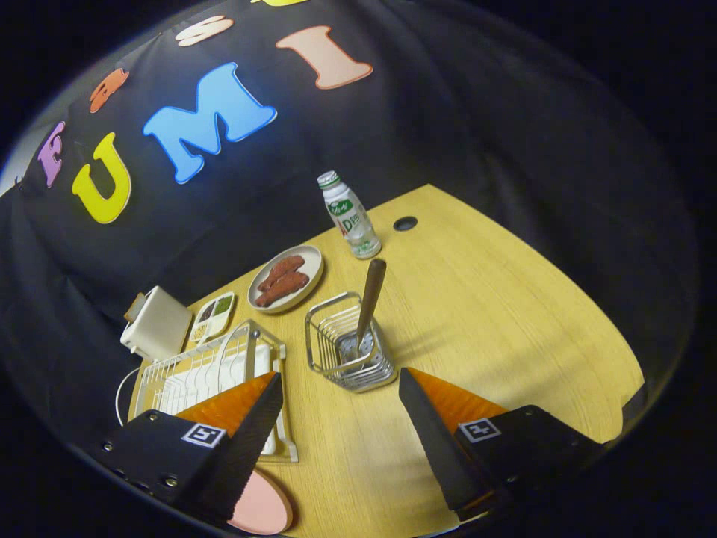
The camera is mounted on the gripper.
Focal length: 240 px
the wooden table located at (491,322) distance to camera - 25.8 cm
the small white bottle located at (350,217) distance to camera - 41.3 cm
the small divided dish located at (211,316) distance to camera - 55.6 cm
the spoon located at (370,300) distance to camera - 18.8 cm
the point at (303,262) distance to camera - 56.0 cm
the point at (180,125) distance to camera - 41.0 cm
